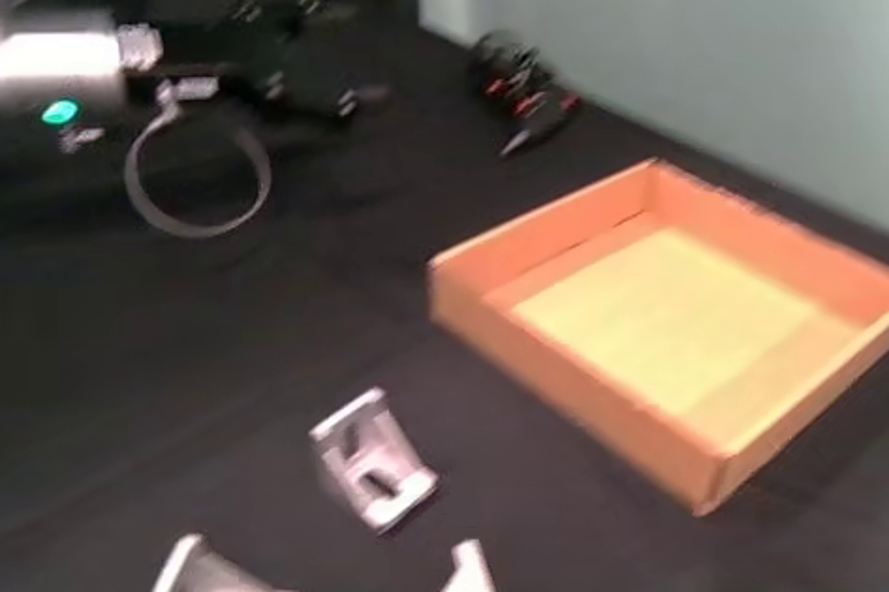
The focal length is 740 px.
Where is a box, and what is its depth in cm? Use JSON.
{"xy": [690, 326], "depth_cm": 44.5}
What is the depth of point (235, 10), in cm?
45.3
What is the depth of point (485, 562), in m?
0.322
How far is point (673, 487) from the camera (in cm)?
35.2
